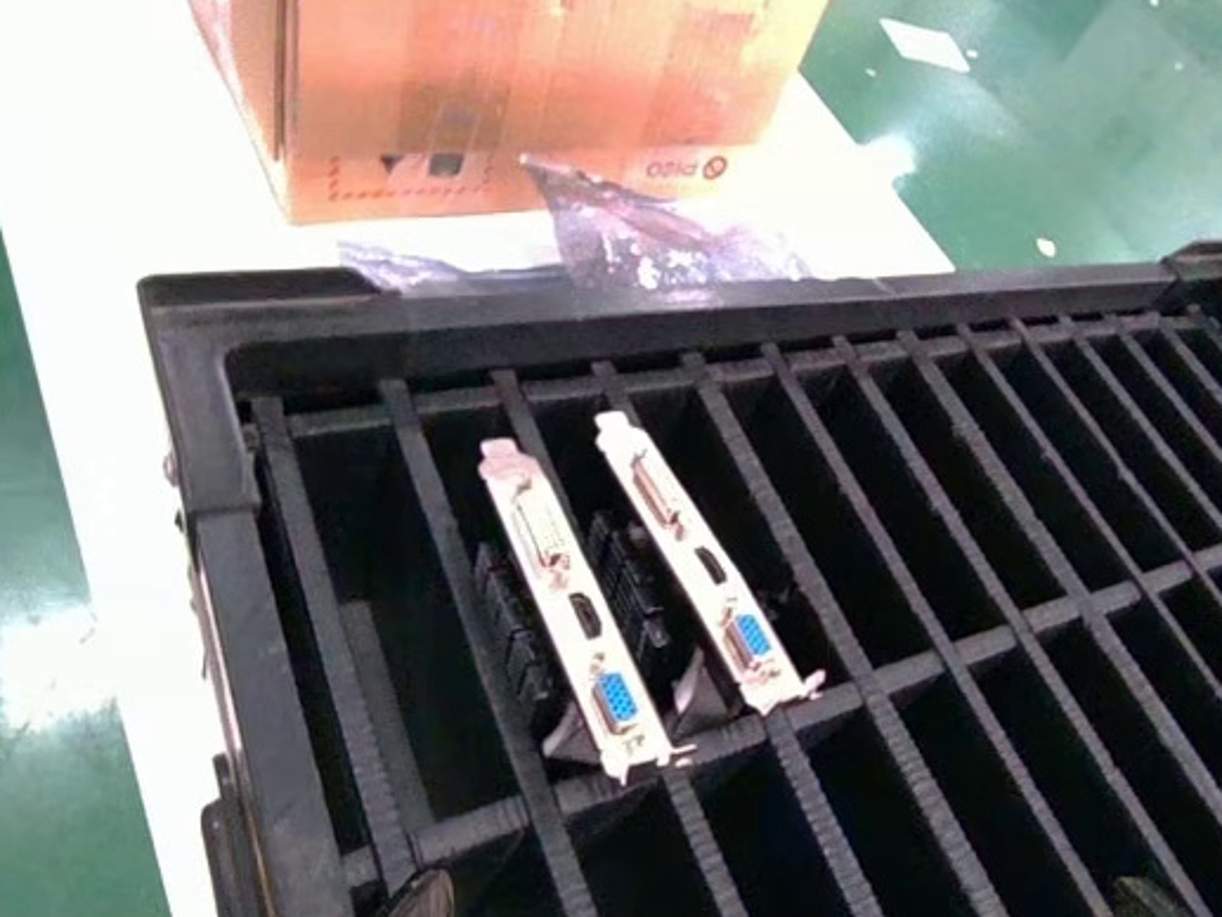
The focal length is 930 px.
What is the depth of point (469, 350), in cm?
31.0
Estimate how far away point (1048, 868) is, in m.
0.289
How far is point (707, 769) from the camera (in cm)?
27.3
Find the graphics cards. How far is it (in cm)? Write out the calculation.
Location: (568, 615)
Opposite edges: (541, 617), (602, 592)
Size in the image = sqrt((602 - 541)^2 + (617 - 592)^2) = 66 px
Physical size ≈ 1.8 cm
Distance from the camera = focal length * physical size / size in the image = 930 * 1.8 / 66 = 25.4 cm
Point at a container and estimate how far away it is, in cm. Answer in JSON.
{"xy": [202, 521], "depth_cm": 23.2}
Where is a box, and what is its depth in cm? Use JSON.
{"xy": [509, 48], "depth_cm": 47.1}
